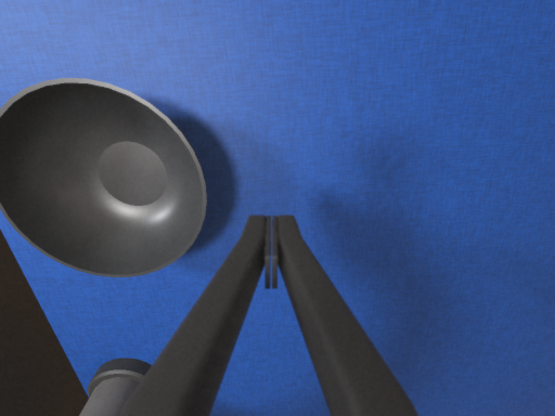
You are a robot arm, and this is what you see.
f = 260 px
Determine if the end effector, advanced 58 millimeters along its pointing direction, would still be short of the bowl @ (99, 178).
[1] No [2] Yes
2
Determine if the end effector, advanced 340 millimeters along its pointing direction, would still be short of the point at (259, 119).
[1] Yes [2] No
2
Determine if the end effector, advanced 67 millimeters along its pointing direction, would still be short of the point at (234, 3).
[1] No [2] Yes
2
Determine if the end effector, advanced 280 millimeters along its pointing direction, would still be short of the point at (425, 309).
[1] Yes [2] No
2
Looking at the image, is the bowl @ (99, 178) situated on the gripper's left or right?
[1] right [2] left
2
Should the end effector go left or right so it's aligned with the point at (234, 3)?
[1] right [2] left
2
